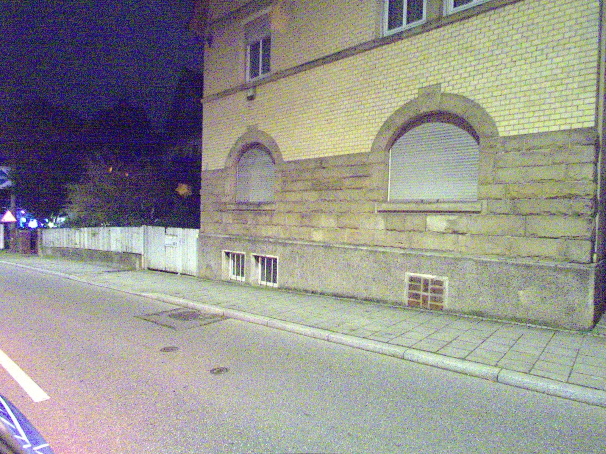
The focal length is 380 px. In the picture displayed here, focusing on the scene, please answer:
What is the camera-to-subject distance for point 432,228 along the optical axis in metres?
6.32

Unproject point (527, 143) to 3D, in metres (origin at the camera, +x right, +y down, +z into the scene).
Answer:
(3.22, -1.17, 5.36)

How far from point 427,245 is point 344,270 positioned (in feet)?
5.79

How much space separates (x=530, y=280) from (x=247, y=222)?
251 inches

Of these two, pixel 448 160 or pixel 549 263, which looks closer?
pixel 549 263

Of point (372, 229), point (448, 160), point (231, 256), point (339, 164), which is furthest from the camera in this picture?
point (231, 256)

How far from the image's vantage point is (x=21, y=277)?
13.1 m

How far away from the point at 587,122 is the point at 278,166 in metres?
5.79

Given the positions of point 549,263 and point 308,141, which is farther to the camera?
point 308,141

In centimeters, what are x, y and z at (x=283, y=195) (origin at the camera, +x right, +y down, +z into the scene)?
(-44, -70, 871)

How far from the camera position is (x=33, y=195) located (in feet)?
99.1

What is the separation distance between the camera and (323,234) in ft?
25.9

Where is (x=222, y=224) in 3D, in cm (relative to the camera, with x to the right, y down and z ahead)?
(-219, -7, 1034)

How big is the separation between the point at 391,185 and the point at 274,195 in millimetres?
3244

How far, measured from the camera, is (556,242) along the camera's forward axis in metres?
5.14

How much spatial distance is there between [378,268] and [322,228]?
152cm

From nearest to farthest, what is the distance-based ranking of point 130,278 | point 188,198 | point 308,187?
point 308,187 → point 130,278 → point 188,198

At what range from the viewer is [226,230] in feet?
33.3

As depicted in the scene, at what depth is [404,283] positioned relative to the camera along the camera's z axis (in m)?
6.68

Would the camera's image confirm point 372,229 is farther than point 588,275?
Yes

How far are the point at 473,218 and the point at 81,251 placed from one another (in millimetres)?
17044

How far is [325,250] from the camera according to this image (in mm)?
7830

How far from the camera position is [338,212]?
25.2ft
